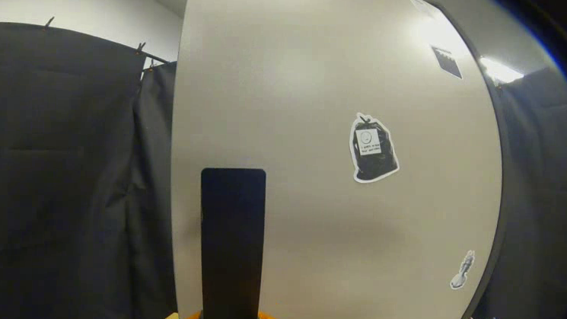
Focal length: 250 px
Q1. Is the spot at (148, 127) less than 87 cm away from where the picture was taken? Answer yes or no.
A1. No

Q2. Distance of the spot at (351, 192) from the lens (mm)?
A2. 189 mm

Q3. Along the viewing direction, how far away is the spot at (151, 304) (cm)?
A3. 89.0 cm

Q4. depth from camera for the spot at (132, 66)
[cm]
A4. 123.2 cm

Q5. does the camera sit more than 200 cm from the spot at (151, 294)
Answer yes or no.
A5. No

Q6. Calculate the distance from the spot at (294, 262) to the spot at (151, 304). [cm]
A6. 119.4 cm

